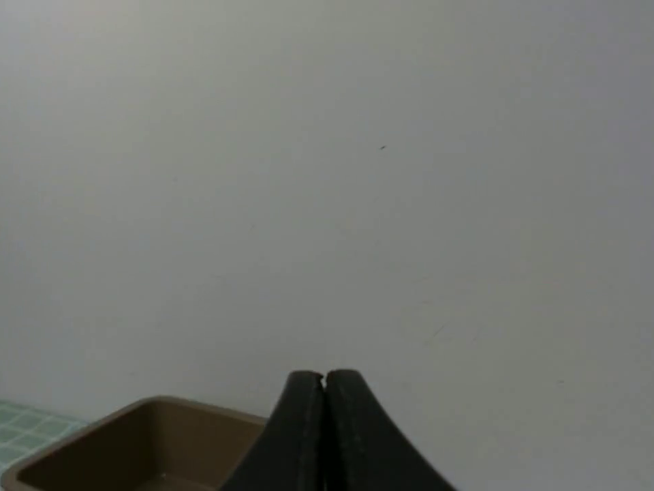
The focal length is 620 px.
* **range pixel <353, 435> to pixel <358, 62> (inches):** 16.0
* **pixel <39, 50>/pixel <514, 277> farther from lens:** pixel <39, 50>
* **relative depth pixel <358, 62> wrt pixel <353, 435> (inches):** 14.7
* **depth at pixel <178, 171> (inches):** 22.1
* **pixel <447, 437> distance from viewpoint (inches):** 20.5
